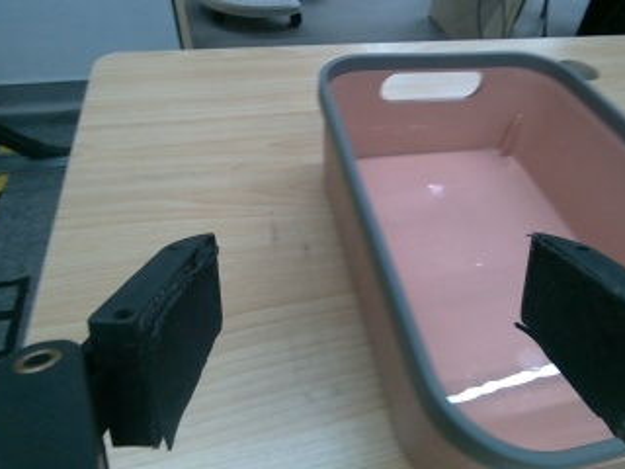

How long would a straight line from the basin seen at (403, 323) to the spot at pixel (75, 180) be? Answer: 11 inches
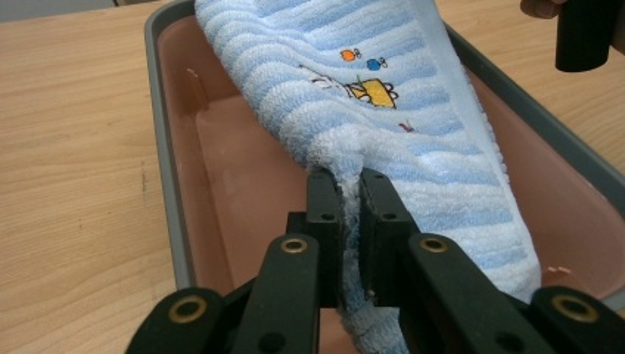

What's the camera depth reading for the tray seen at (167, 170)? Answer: 5 inches
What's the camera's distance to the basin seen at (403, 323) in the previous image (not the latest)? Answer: 6 inches
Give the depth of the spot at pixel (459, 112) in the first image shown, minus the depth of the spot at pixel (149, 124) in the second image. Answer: 3 inches
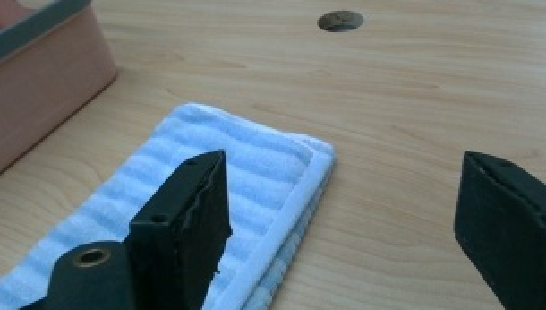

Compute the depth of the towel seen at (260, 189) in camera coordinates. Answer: 9 inches
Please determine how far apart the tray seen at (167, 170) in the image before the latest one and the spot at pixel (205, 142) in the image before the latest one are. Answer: 5 inches
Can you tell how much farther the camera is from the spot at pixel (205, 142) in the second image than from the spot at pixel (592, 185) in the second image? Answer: 4 inches
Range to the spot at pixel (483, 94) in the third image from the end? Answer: 13 inches
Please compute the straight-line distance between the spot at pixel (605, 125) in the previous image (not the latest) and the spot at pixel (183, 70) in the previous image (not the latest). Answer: 15 inches
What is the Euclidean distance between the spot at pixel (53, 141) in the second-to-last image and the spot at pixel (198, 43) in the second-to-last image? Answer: 6 inches
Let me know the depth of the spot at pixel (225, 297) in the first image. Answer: 11 inches
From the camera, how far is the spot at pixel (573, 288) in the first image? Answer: 3 inches
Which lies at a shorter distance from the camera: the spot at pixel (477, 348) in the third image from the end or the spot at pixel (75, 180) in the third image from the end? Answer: the spot at pixel (477, 348) in the third image from the end
